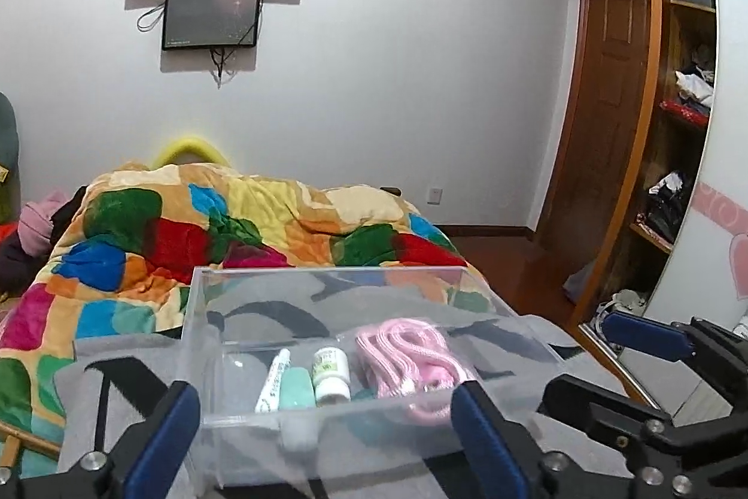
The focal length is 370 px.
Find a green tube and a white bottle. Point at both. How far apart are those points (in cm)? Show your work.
Green tube: at (297, 392), depth ≈ 25.4 cm
White bottle: at (331, 374), depth ≈ 26.4 cm
Difference across the image ≈ 2.7 cm
Depth difference = 26.4 − 25.4 = 1.0 cm
Straight-line distance = √(difference across the image² + depth difference²) = √(2.7² + 1.0²) = 2.9 cm
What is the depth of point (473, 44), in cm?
153.4
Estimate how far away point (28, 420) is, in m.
0.318
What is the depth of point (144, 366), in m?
0.285
